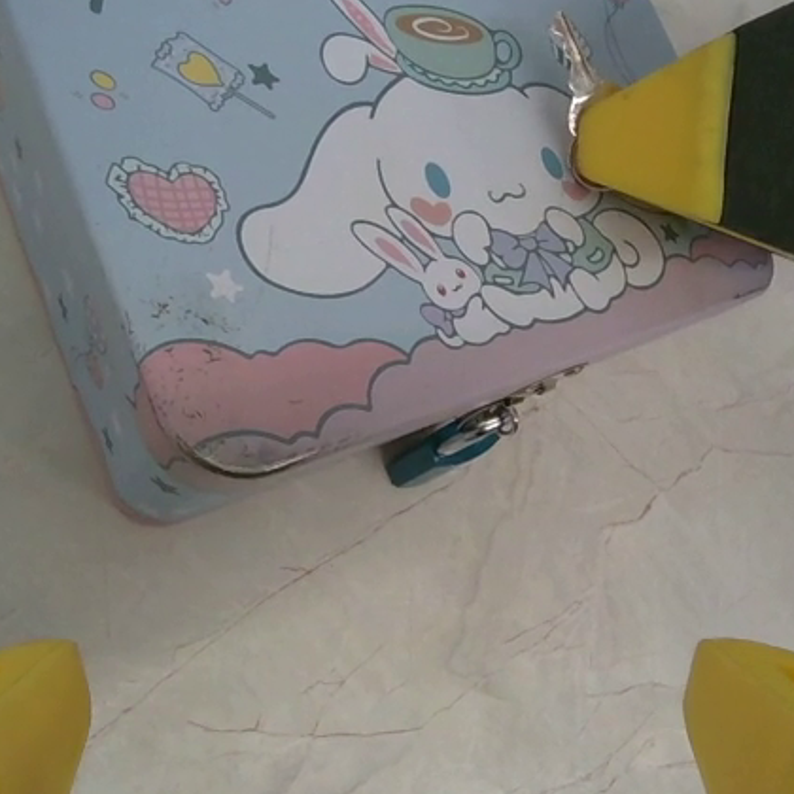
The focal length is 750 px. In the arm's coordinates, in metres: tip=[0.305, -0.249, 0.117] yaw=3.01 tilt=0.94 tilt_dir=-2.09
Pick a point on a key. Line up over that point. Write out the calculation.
Key: pixel (571, 57)
Spot straight below the gripper: (192, 690)
Gap right in the image: about 0.059 m
Gap up in the image: about 0.145 m
Image right, in the arm's axes = (cos(yaw), sin(yaw)) = (cos(3.01), sin(3.01)) = (-0.991, 0.131)
Image up, in the arm's axes = (-sin(yaw), cos(yaw)) = (-0.131, -0.991)
Move = gap right * image right + gap up * image up = 0.059 * (-0.991, 0.131) + 0.145 * (-0.131, -0.991) = (-0.077, -0.136) m
New position = tip + move = (0.305, -0.249) + (-0.077, -0.136) = (0.228, -0.385) m
Length of the move = sqrt((-0.077)^2 + (-0.136)^2) = 0.156 m
Lined up before moving (within 0.02 m)? 0.156 >= 0.02, so no
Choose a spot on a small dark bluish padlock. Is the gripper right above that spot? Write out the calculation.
Small dark bluish padlock: pixel (433, 448)
Spot straight below the gripper: (192, 690)
Gap right in the image: about 0.054 m
Gap up in the image: about 0.061 m
Image right, in the arm's axes = (cos(yaw), sin(yaw)) = (cos(3.01), sin(3.01)) = (-0.991, 0.131)
Image up, in the arm's axes = (-sin(yaw), cos(yaw)) = (-0.131, -0.991)
Move = gap right * image right + gap up * image up = 0.054 * (-0.991, 0.131) + 0.061 * (-0.131, -0.991) = (-0.062, -0.053) m
New position = tip + move = (0.305, -0.249) + (-0.062, -0.053) = (0.243, -0.302) m
Length of the move = sqrt((-0.062)^2 + (-0.053)^2) = 0.082 m
Lined up (within 0.02 m)? 0.082 >= 0.02, so no
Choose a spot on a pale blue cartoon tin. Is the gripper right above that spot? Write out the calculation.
Pale blue cartoon tin: pixel (278, 189)
Spot straight below the gripper: (192, 690)
Gap right in the image: about -0.011 m (measured parallel to the ground, though from here the point appears right of the landing spot)
Gap up in the image: about 0.084 m
Image right, in the arm's axes = (cos(yaw), sin(yaw)) = (cos(3.01), sin(3.01)) = (-0.991, 0.131)
Image up, in the arm's axes = (-sin(yaw), cos(yaw)) = (-0.131, -0.991)
Move = gap right * image right + gap up * image up = -0.011 * (-0.991, 0.131) + 0.084 * (-0.131, -0.991) = (0.000, -0.085) m
New position = tip + move = (0.305, -0.249) + (0.000, -0.085) = (0.305, -0.334) m
Length of the move = sqrt(0.000^2 + (-0.085)^2) = 0.085 m
Lined up (within 0.02 m)? 0.085 >= 0.02, so no
